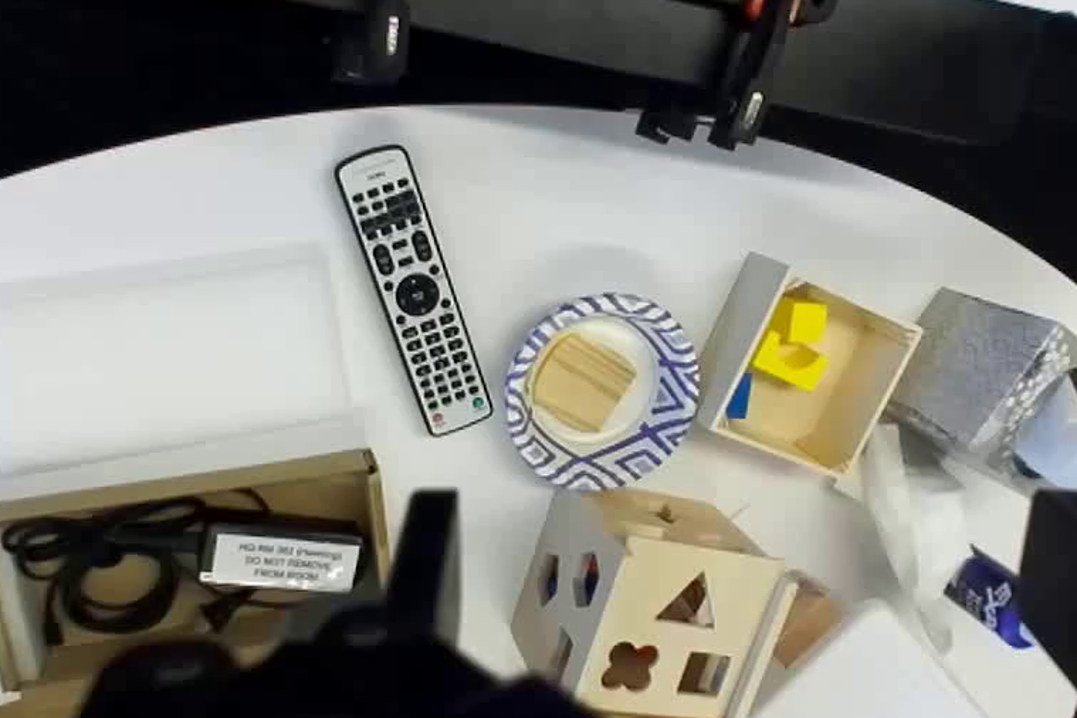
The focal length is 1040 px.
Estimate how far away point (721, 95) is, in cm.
57.9
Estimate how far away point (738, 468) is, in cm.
85.8
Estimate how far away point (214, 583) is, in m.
0.72
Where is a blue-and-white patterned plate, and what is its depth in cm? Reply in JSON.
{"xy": [588, 461], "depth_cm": 79.2}
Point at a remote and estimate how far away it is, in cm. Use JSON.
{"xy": [380, 189], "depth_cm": 68.3}
